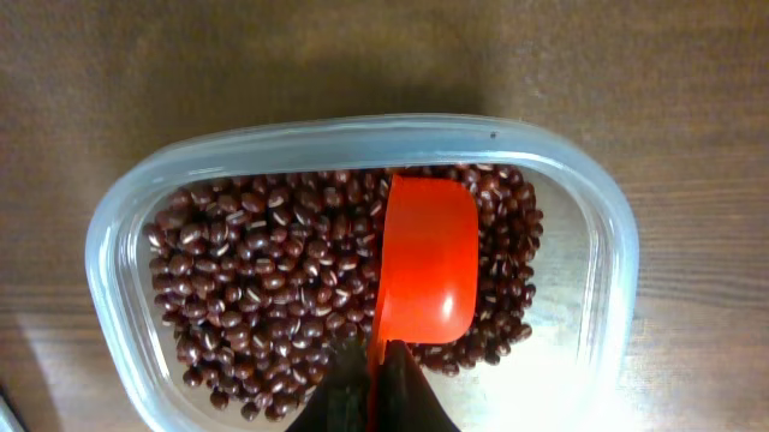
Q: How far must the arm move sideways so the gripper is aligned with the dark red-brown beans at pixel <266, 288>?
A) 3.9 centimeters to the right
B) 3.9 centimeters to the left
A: B)
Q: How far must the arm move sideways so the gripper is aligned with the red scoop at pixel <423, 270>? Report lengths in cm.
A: 1.2 centimeters to the right
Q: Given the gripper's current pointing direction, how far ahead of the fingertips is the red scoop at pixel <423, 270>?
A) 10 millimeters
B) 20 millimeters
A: B)
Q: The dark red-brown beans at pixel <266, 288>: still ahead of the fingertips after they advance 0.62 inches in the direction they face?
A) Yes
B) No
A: A)
